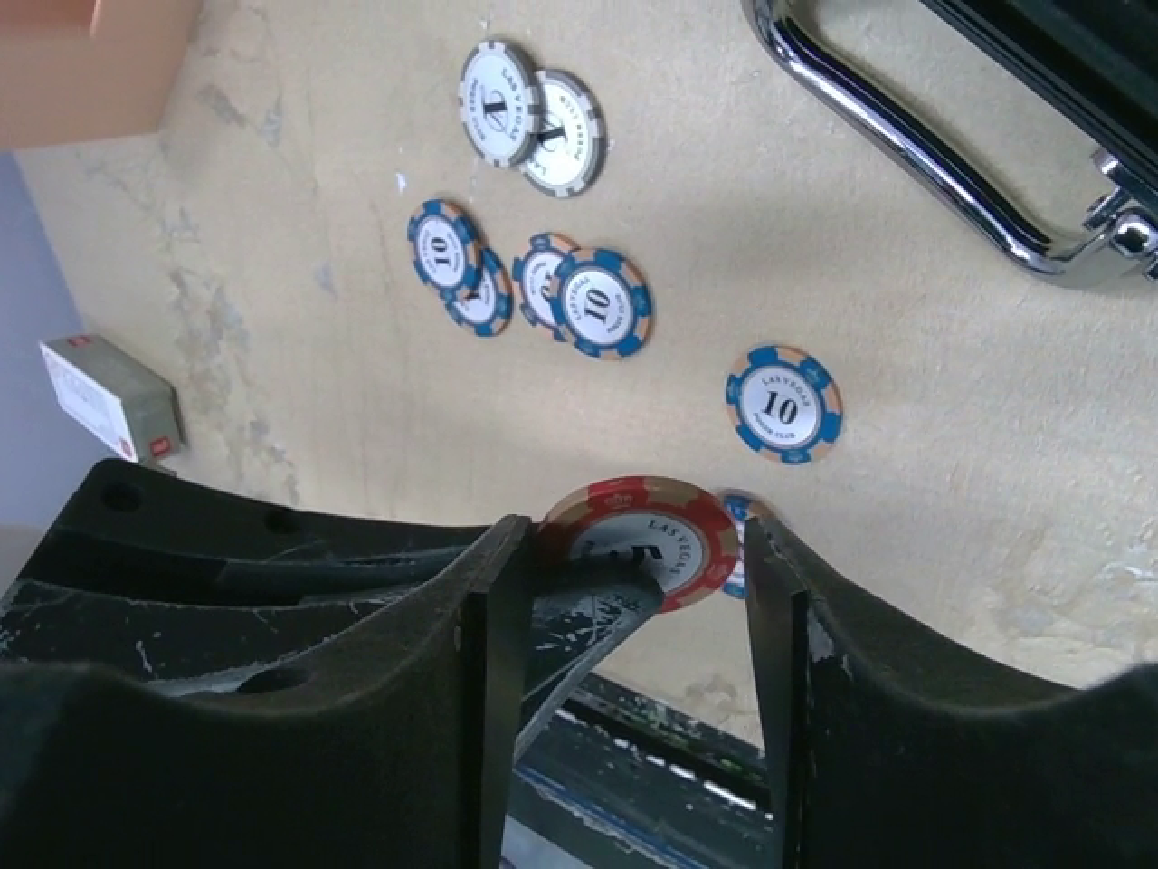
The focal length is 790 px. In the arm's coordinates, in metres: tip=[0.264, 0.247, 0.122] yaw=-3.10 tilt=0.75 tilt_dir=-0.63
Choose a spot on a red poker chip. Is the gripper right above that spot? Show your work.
Red poker chip: pixel (645, 531)
Where the gripper would land: (865, 364)
Offset right in the picture: about 0.001 m
Offset up in the picture: about 0.000 m
Picture right, in the arm's axes = (cos(yaw), sin(yaw)) = (cos(-3.10), sin(-3.10)) = (-0.999, -0.042)
Picture up, in the arm's axes = (-sin(yaw), cos(yaw)) = (0.042, -0.999)
Move = offset right * picture right + offset up * picture up = 0.001 * (-0.999, -0.042) + 0.000 * (0.042, -0.999) = (-0.001, 0.000) m
Goal = tip + move = (0.264, 0.247) + (-0.001, 0.000) = (0.263, 0.247) m
Length of the move = sqrt((-0.001)^2 + 0.000^2) = 0.001 m
Lined up (within 0.02 m)? 0.001 < 0.02, so yes
